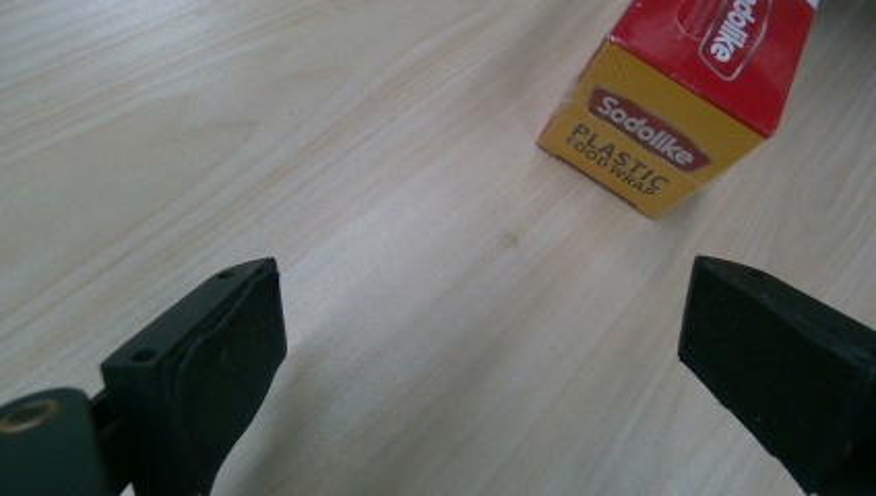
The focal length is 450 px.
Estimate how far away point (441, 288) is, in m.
0.138
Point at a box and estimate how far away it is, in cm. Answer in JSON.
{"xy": [674, 104], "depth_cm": 12.6}
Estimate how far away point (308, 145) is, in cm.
14.8
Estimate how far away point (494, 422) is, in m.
0.126
